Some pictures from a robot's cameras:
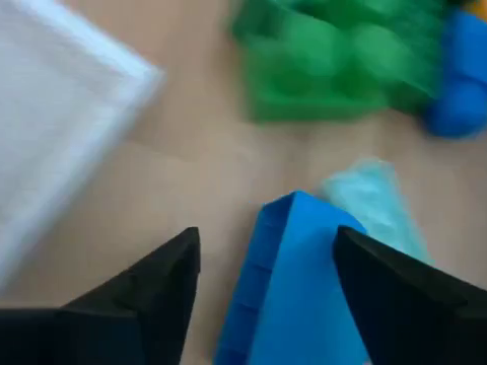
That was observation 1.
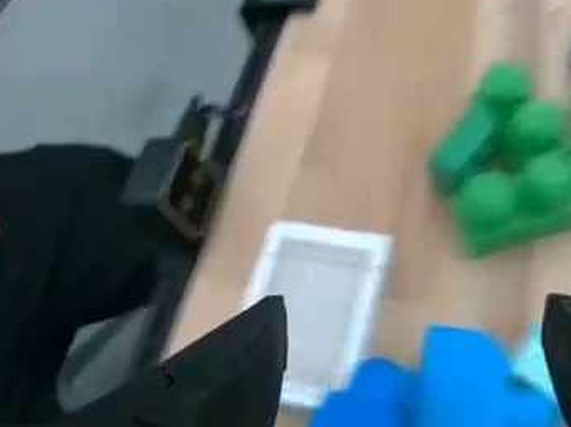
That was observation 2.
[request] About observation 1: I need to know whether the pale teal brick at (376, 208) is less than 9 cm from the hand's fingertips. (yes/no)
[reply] Yes
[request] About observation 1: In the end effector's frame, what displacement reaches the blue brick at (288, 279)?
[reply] Approximately 0.6 cm right, 0.7 cm down and 1.2 cm back.
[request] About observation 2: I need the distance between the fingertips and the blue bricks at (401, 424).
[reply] Something like 10.8 cm.
